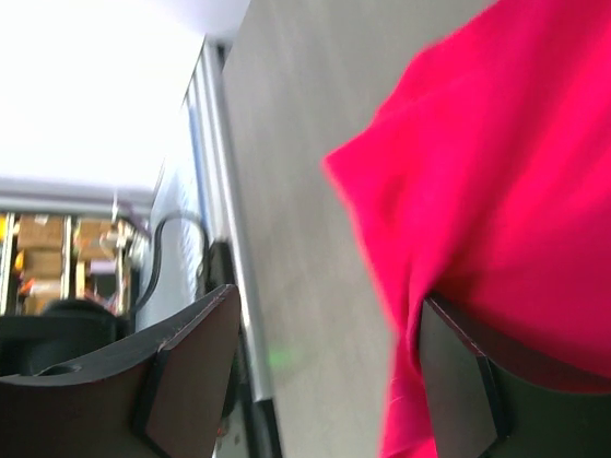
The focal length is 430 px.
**Along the direction of approach, how far does the red cloth at pixel [512, 181] lie ahead of the tips (m)? Format: JSON**
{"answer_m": 0.008}

**Is the red cloth at pixel [512, 181] leftward or rightward of the gripper? Format: JSON**
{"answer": "right"}

